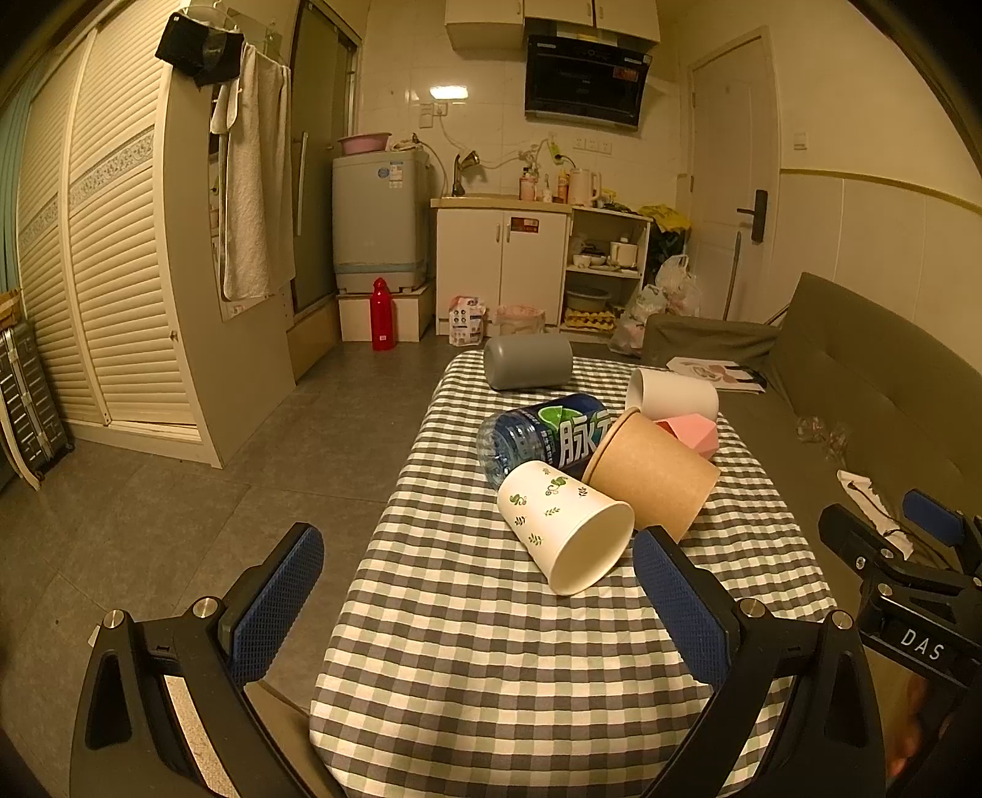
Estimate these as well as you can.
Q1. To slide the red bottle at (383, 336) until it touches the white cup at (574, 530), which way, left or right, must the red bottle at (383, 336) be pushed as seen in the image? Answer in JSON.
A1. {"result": "right"}

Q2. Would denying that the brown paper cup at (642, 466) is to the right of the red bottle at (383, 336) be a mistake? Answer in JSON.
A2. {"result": "yes"}

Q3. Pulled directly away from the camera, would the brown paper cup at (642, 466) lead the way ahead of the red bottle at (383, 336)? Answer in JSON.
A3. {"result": "no"}

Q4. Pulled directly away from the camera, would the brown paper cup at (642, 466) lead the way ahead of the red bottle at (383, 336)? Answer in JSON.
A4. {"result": "no"}

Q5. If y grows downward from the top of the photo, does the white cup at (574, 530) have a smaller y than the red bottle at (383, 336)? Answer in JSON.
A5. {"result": "no"}

